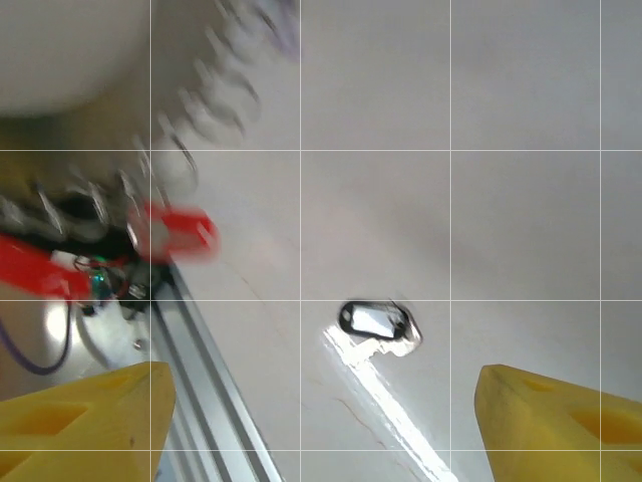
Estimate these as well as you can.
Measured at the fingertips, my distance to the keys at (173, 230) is 9.1 cm.
